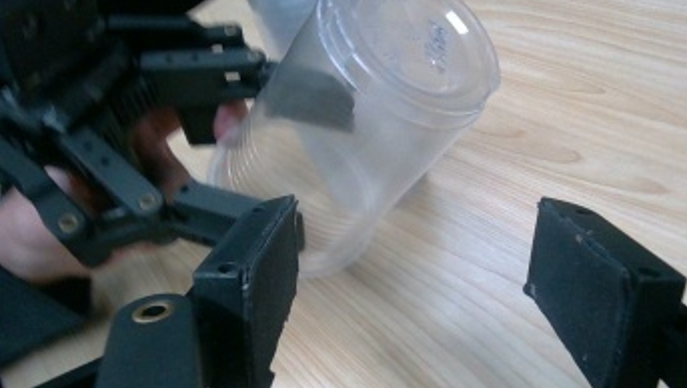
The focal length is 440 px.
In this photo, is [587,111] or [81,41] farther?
[587,111]

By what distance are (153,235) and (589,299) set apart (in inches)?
4.83

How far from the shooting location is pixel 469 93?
0.360 ft

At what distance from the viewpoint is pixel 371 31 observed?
4.35 inches

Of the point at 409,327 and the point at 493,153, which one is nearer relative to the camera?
the point at 409,327

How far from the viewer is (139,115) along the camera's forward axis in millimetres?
184

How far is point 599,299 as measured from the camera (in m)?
0.072

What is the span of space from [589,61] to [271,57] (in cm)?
24.3

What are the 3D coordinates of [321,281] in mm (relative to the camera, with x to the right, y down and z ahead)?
(-13, 54, 268)

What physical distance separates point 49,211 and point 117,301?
197 mm

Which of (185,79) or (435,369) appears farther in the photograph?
(435,369)

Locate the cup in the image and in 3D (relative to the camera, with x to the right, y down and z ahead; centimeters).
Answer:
(369,121), at (0.7, -1.9, 11.3)

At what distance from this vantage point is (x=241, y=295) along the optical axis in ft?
0.226

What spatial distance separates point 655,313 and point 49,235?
234mm

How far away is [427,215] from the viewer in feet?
0.901

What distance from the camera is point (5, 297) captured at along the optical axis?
24.9cm

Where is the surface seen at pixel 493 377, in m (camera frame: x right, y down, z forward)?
(0.073, 0.089, 0.202)

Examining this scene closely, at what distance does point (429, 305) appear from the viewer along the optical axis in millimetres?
236
